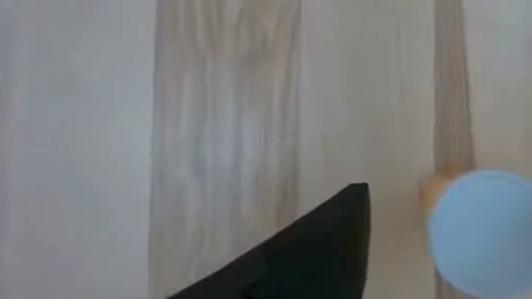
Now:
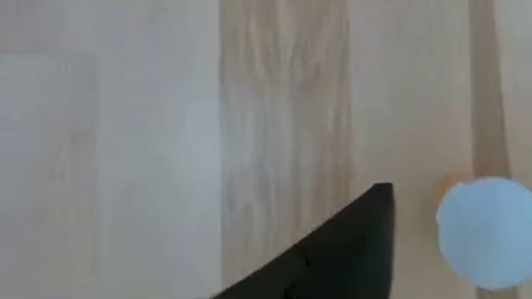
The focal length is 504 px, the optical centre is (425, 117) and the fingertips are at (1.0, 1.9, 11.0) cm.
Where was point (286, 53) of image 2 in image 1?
[230, 20]
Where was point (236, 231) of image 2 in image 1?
[167, 215]
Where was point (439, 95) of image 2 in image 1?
[399, 73]
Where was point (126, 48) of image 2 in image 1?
[49, 8]
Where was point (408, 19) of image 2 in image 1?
out of view
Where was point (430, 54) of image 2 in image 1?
[390, 28]
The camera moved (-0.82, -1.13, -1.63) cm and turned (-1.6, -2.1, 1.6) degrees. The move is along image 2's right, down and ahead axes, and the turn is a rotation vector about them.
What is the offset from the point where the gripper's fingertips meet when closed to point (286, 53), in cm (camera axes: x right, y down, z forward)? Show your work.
Same point in image 1: (230, 20)
Lens distortion: small
Corrected for the turn = (230, 20) rotated by (1.6, 2.1, -1.6) degrees = (247, 12)
Shift in y = 12 − 53 = -41 px
Pixels from centre = 12 − 117 = -105 px
Depth = (focal length × move down − pixels from centre × move ahead) ÷ shift = (504 × (-1.13) − (-105) × (-1.63)) ÷ (-41) = (-569.52 − 171.15) ÷ (-41) = -740.67 ÷ (-41) = 18.1 cm
Right of the camera = (x − centre x) × depth ÷ focal length = (286 − 425) × 18.1 ÷ 504 = -5.0 cm
Down from the camera = (y − centre y) × depth ÷ focal length = (53 − 117) × 18.1 ÷ 504 = -2.3 cm
From the fingertips = (right, down, depth) − fingertips = (-5.0, -2.3, 18.1) − (1.0, 1.9, 11.0) = (-6.0, -4.2, 7.1) cm
Would closing now pinch that exact spot? no
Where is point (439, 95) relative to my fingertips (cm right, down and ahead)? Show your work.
Same point in image 1: (399, 73)
Lens distortion: small
Corrected for the turn = (399, 73) rotated by (1.6, 2.1, -1.6) degrees = (416, 59)
Shift in y = 59 − 95 = -36 px
Pixels from centre = 59 − 117 = -58 px
Depth = (focal length × move down − pixels from centre × move ahead) ÷ shift = (504 × (-1.13) − (-58) × (-1.63)) ÷ (-36) = (-569.52 − 94.54) ÷ (-36) = -664.06 ÷ (-36) = 18.4 cm
Right of the camera = (x − centre x) × depth ÷ focal length = (439 − 425) × 18.4 ÷ 504 = 0.5 cm
Down from the camera = (y − centre y) × depth ÷ focal length = (95 − 117) × 18.4 ÷ 504 = -0.8 cm
From the fingertips = (right, down, depth) − fingertips = (0.5, -0.8, 18.4) − (1.0, 1.9, 11.0) = (-0.5, -2.7, 7.4) cm
Would closing now pinch that exact spot? no
